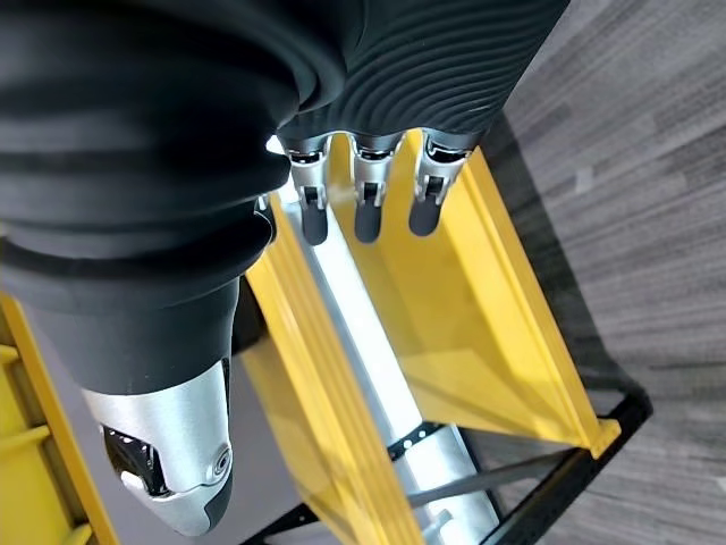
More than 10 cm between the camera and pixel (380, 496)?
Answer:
yes
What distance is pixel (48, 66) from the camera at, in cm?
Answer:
Its depth is about 3.8 cm.
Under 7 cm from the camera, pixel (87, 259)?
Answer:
yes
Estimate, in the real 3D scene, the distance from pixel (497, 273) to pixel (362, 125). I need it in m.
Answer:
They're about 0.500 m apart.
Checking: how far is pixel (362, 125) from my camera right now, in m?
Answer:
0.100 m, roughly.
